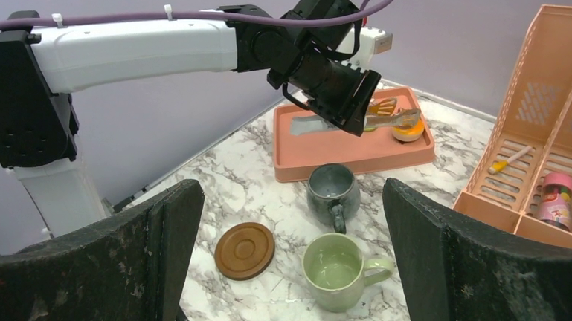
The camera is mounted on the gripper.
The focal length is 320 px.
(1) Measured against the grey-blue mug located at (332, 183), does the round brown wooden coaster located at (244, 250) sit left or right in the frame?
Solution: Left
(2) From the camera's view, compared with the pale green mug located at (336, 265), is the round brown wooden coaster located at (244, 250) right or left?
Solution: Left
(3) Suppose the fingers open to 0.07 metres. Is the grey-blue mug located at (332, 183) narrow enough to slip between them?
Solution: No
(4) Can you confirm whether the round brown wooden coaster located at (244, 250) is wider than 0.06 metres?
Solution: Yes
(5) From the grey-blue mug located at (332, 183), is the pale green mug located at (336, 265) down or up in the frame?
Solution: Down
